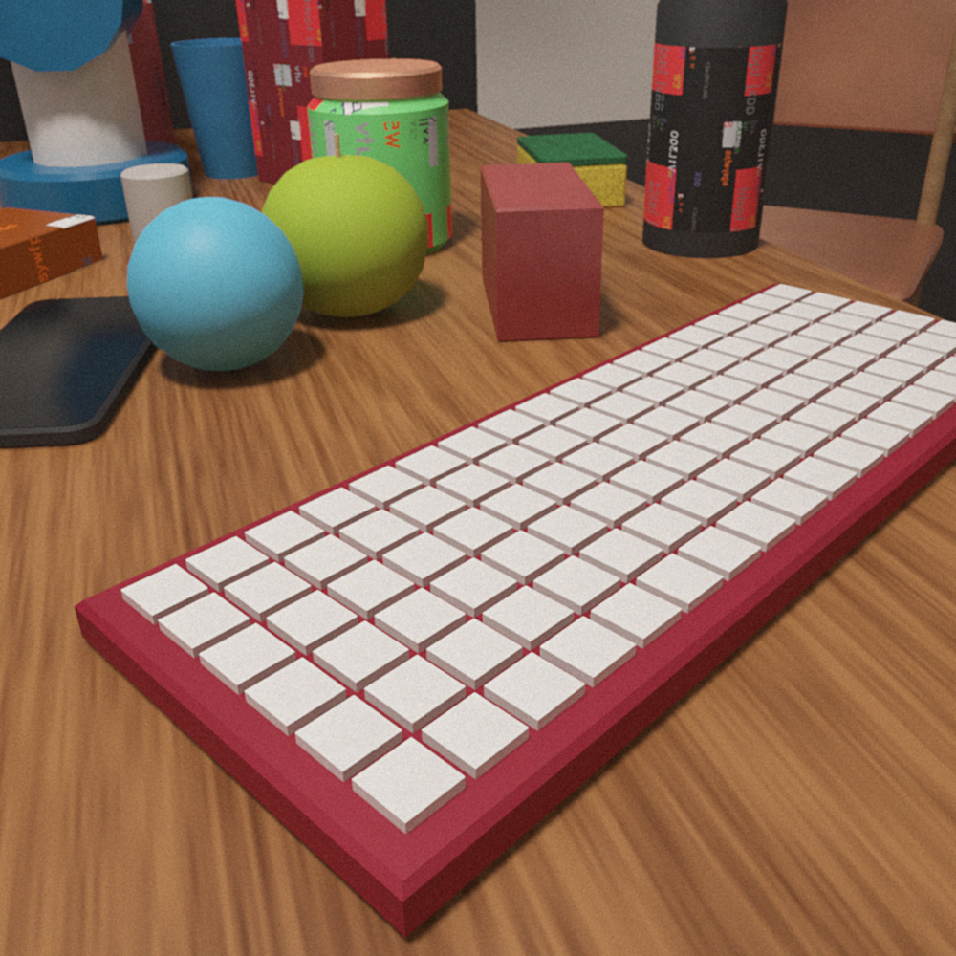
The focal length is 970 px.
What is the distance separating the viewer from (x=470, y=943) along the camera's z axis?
0.592ft

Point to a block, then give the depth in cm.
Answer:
(540, 251), 42.9 cm

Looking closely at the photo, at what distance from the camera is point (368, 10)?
0.69m

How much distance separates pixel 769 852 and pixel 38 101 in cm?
64.7

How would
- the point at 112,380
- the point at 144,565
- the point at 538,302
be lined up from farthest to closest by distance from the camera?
the point at 538,302, the point at 112,380, the point at 144,565

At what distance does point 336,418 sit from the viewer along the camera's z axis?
1.250 feet

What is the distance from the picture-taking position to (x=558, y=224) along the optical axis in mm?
423

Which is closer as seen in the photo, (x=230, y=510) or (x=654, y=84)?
(x=230, y=510)

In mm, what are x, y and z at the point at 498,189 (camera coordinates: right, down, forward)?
(10, -134, 451)

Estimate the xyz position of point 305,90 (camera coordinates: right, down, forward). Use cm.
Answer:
(-12.3, -27.7, 69.3)

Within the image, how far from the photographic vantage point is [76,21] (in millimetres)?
600

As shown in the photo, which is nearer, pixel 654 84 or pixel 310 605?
pixel 310 605

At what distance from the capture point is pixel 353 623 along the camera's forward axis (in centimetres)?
24.1

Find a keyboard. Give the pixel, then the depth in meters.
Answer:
(532, 582), 0.257 meters

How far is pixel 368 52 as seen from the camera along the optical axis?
700 mm

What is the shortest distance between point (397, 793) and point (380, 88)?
0.43m

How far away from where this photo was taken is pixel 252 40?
70.8 cm

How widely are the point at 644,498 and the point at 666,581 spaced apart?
4.6 centimetres
